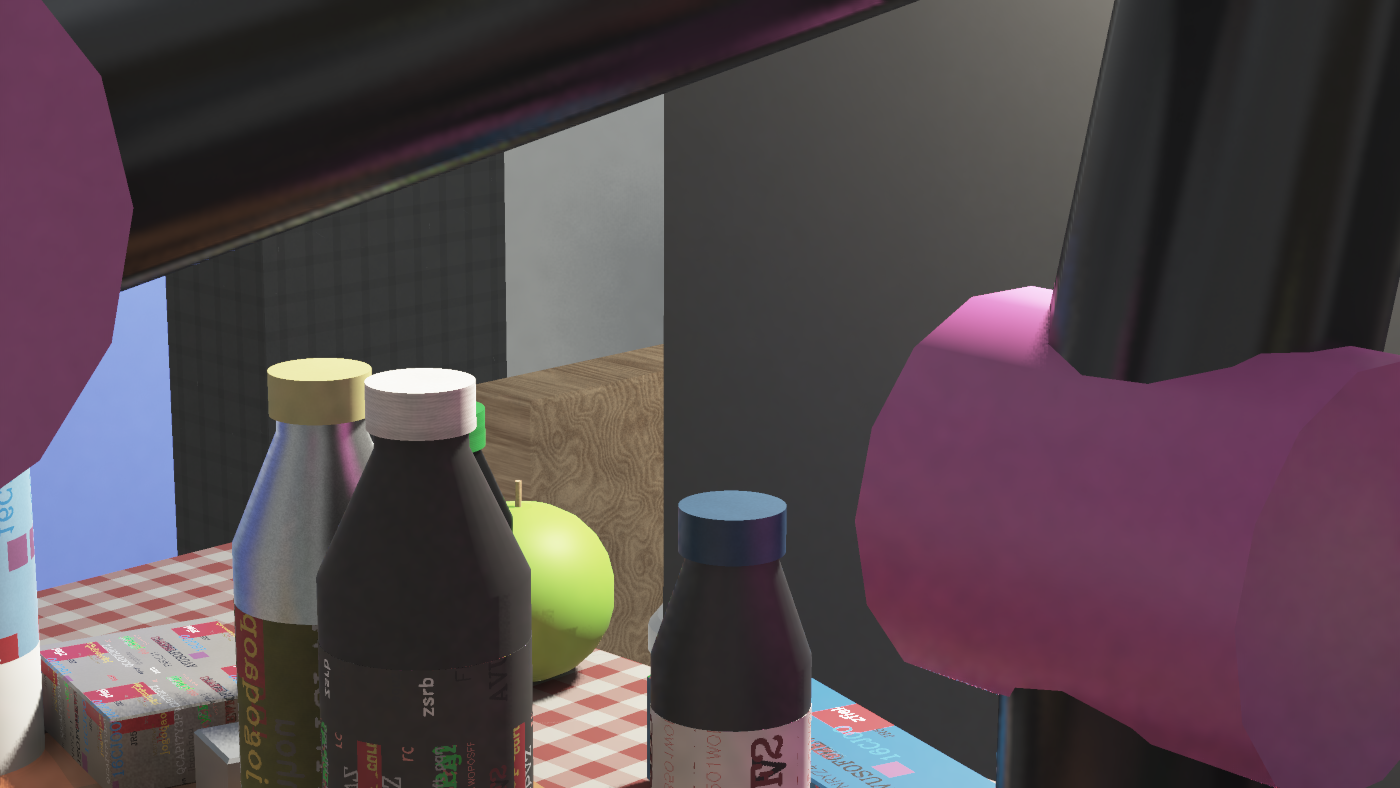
**Of the two, the spot at (x=1134, y=587) and the bottle at pixel (x=731, y=654), which one is farther back?**
bottle at pixel (x=731, y=654)

**what is distance of the box at pixel (x=140, y=699) to the camera
I need it in meters. Number only.**
0.893

**which one is more distant the spot at (x=681, y=446) or the spot at (x=227, y=555)**
spot at (x=681, y=446)

**For the log: distance between the bottle at pixel (x=731, y=654) and the box at pixel (x=140, y=699)? I need it in meters. Number only.**
0.276

**How far back from the lens is the spot at (x=763, y=577)? I need it in meters. Number only.**
0.712

**Find the distance between the spot at (x=878, y=399) and the camera. I need it in meters. Number only.**
1.283

**how far away is the spot at (x=314, y=679) from the camera in this shot
I need it in meters. Number only.**
0.748

